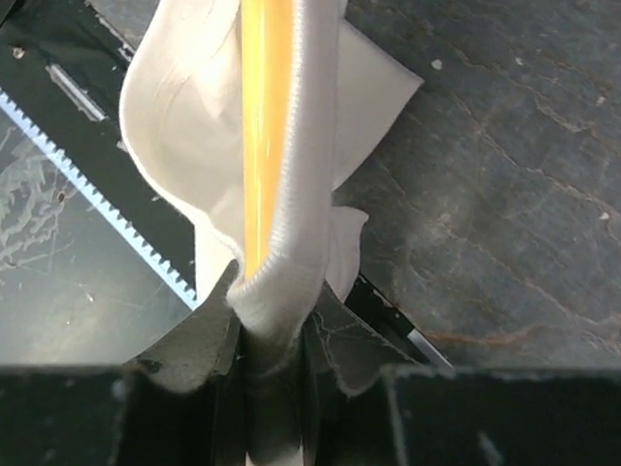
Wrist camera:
How far off is the spot at <580, 1> from whoever took this picture? In cm, please. Answer in JSON. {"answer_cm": 34.1}
Which of these is closer to the viewer: the spot at <16, 108> or the spot at <483, 48>? Answer in JSON. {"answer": "spot at <483, 48>"}
Looking at this photo, what's the depth of the spot at <542, 170>? In cm, please. Answer in JSON. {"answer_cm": 36.1}
How far back from the lens is the spot at <222, 315>? In cm, please. Answer in JSON. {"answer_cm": 10.0}
